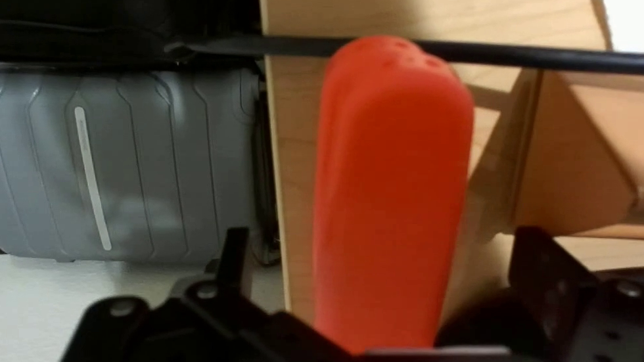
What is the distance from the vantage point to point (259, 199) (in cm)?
86.3

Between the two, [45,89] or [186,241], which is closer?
[45,89]

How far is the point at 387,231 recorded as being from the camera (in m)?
0.133

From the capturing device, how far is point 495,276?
0.673 feet

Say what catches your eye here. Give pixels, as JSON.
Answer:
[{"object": "cable", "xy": [527, 55]}]

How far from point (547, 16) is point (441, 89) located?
7.5cm

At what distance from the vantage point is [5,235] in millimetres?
841

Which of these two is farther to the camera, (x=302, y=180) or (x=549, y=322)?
(x=302, y=180)

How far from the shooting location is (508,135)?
184 millimetres

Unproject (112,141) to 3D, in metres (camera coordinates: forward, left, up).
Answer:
(0.781, 0.347, 0.065)

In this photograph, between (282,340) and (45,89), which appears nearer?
(282,340)

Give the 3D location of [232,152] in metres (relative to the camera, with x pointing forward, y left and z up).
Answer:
(0.814, 0.153, 0.049)

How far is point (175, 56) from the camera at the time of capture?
0.746 metres

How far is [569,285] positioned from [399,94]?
6.9 centimetres

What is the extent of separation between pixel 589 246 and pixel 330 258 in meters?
0.118

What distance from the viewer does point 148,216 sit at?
0.833 meters

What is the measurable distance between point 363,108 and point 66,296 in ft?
2.969

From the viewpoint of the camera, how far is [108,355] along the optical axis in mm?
89
